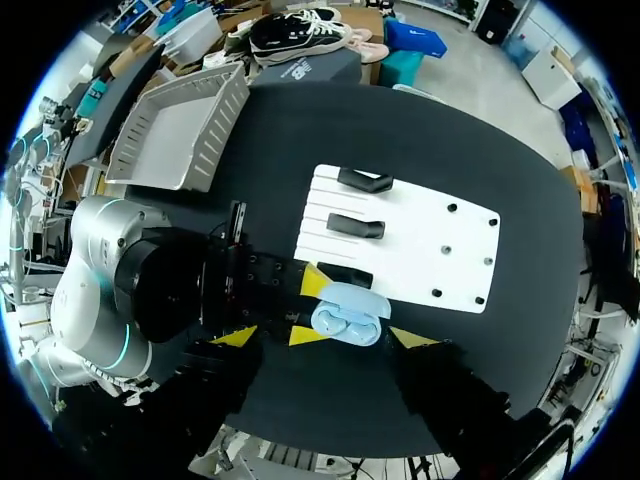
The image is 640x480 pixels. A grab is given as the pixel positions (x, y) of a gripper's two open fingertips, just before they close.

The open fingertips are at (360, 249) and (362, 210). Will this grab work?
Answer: Yes

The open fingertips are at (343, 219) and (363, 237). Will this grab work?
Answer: No

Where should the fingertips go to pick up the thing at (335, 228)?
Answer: [[351, 244], [357, 212]]

